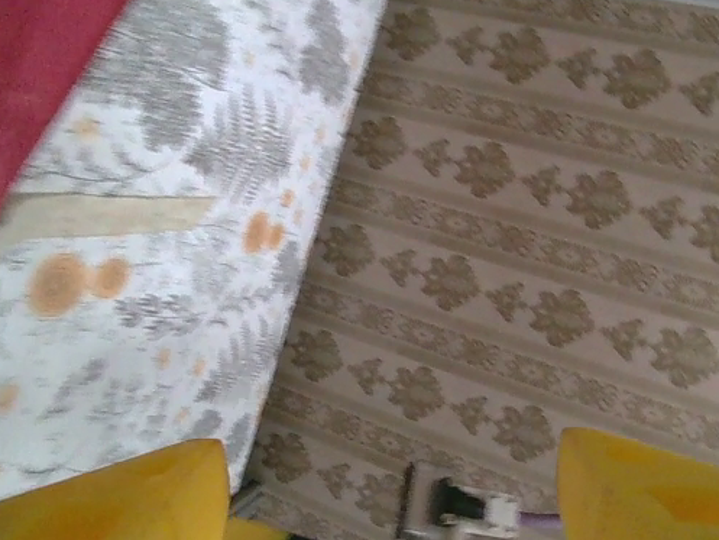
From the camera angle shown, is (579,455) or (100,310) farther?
(100,310)

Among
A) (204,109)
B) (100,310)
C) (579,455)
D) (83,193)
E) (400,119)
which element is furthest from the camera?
(400,119)

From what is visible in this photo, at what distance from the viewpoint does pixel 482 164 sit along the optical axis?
66.7 centimetres

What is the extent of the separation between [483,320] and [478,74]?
0.296 meters

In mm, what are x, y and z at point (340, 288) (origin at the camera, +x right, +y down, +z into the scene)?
(-23, 24, 719)

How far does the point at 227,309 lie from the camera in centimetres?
52.1

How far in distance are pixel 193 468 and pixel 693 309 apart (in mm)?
644

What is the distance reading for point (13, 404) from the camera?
1.068 ft

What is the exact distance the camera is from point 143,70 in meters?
0.337

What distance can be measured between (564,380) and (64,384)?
506 mm

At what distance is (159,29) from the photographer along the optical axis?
337 mm

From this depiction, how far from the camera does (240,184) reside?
0.476 m

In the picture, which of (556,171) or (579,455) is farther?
(556,171)

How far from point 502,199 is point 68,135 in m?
0.483

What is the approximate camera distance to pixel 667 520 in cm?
6.3

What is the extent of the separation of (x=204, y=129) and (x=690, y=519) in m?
0.392

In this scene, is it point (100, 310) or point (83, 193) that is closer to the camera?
point (83, 193)

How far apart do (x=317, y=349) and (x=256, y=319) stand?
0.163m

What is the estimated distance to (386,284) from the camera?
2.299 feet

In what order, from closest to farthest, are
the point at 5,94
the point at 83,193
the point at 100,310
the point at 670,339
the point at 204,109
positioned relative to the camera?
the point at 5,94
the point at 83,193
the point at 100,310
the point at 204,109
the point at 670,339

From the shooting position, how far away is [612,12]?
622 mm

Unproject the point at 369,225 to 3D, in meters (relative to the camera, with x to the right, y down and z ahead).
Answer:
(0.013, -0.057, 0.708)

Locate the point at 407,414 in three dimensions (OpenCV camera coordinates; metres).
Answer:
(0.059, 0.176, 0.691)
